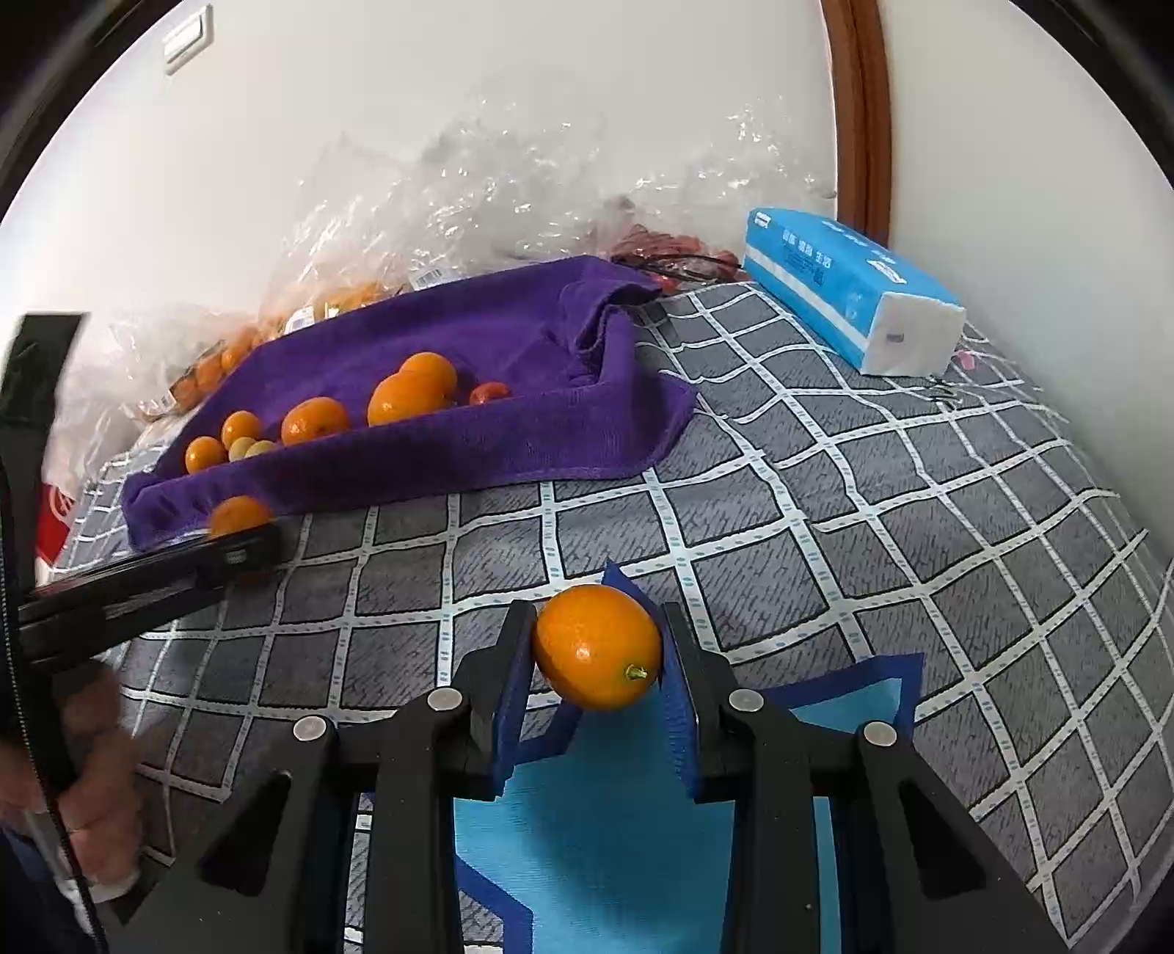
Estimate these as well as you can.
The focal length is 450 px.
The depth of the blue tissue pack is 20.7 centimeters.
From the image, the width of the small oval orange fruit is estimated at 2.8 centimeters.
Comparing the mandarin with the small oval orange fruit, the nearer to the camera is the small oval orange fruit.
